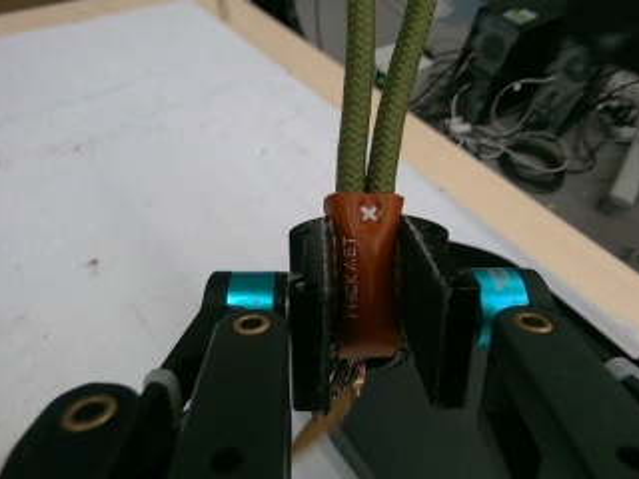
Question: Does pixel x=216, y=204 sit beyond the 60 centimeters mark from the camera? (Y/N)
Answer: N

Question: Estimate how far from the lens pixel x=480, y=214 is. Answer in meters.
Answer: It's about 0.37 meters away.

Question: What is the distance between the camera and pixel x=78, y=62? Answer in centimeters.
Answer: Somewhere near 41 centimeters.

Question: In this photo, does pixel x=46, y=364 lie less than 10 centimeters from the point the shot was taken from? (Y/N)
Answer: N

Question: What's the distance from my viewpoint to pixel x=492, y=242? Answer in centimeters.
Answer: Around 33 centimeters.

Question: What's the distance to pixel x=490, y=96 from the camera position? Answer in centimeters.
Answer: Roughly 153 centimeters from the viewpoint.

